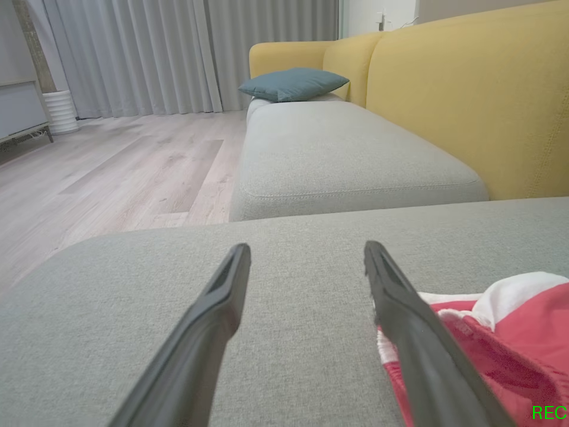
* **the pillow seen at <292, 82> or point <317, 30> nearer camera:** the pillow seen at <292, 82>
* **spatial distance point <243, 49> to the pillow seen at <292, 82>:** 85 inches
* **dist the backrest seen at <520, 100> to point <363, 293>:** 23 inches
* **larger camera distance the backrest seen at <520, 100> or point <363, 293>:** the backrest seen at <520, 100>
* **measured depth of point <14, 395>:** 8 inches
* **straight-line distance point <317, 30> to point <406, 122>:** 111 inches
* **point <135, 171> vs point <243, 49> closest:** point <135, 171>
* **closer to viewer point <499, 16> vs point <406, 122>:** point <499, 16>
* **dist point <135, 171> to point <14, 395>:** 70 inches
